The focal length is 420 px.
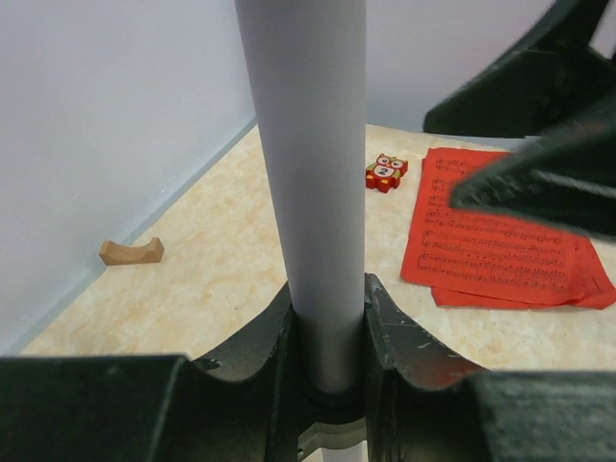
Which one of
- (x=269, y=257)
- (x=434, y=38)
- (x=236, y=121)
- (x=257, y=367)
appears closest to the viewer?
(x=257, y=367)

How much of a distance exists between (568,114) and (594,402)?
0.243 m

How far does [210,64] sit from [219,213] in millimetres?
264

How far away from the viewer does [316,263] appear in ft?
0.294

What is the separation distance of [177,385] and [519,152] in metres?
0.176

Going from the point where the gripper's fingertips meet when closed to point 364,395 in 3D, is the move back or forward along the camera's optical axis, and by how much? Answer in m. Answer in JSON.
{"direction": "back", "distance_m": 0.028}

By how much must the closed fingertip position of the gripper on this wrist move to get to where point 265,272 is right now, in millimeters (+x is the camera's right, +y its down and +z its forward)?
(-64, 35, 395)

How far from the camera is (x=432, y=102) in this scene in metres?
0.748

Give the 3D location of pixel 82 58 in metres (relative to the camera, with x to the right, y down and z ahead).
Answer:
(-0.272, -0.209, 0.516)

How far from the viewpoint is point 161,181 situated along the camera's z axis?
26.51 inches

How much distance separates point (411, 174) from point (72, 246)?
495 millimetres

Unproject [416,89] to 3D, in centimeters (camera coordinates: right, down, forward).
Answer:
(19.8, -25.8, 74.7)

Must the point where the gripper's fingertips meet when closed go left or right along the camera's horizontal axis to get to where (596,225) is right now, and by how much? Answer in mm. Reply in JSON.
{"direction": "right", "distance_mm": 118}

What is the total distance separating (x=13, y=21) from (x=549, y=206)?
0.533 metres

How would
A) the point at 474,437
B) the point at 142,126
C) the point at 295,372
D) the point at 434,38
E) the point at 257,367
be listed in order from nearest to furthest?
the point at 474,437
the point at 257,367
the point at 295,372
the point at 142,126
the point at 434,38

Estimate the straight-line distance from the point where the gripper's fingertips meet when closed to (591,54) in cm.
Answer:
18.4

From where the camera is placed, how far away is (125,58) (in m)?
0.567

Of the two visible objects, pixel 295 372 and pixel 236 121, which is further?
pixel 236 121

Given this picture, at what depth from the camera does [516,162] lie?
171 millimetres

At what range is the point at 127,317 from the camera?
0.518m

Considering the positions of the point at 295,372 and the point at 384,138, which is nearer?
the point at 295,372

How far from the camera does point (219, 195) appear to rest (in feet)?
2.187

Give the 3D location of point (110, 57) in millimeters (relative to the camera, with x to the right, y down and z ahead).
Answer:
(-253, -223, 547)

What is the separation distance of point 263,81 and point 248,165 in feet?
2.184

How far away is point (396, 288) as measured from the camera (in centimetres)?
50.2

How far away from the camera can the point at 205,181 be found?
0.698m

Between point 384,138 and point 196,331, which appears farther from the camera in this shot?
point 384,138
